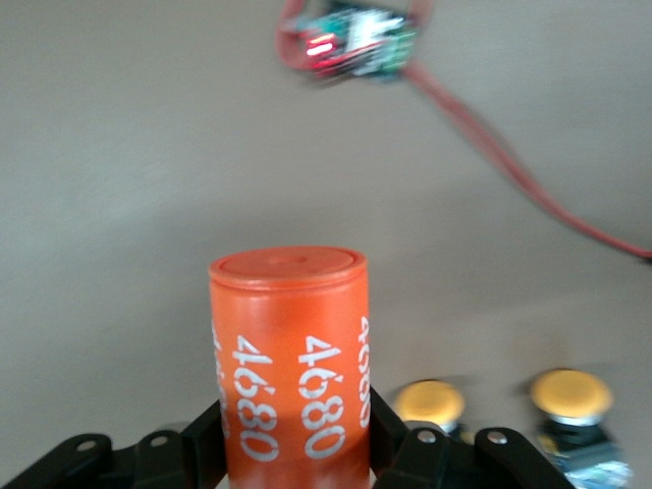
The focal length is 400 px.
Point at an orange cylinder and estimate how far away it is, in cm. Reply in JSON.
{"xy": [290, 306], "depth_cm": 9.3}
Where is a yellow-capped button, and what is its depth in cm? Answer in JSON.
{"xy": [574, 394], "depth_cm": 24.2}
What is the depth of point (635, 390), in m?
0.266
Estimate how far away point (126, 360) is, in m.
0.278
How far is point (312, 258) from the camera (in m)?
0.117
